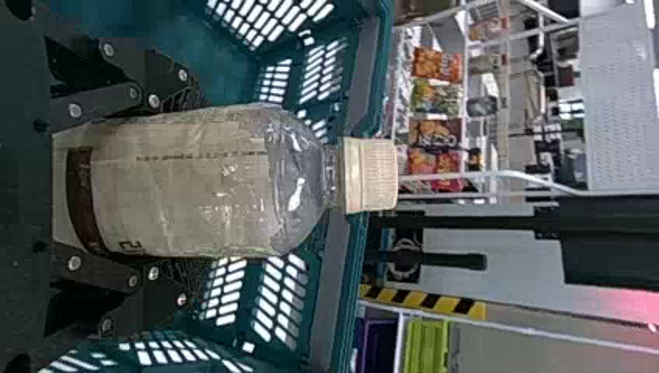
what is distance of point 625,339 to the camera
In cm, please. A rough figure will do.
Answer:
Its depth is about 142 centimetres.
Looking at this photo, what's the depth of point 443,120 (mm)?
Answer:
I'd say 1418 millimetres.
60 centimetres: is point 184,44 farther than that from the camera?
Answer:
no
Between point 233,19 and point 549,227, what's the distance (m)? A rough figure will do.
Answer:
It's about 1.08 metres.
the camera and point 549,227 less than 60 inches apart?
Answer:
yes
